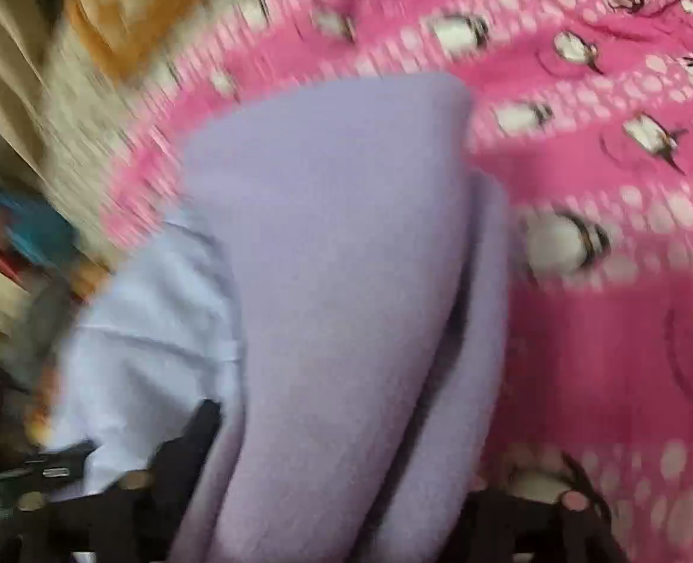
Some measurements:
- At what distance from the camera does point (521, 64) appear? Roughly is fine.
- 10 inches.
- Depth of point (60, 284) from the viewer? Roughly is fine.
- 24 inches.
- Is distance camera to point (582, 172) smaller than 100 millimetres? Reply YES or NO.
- NO.
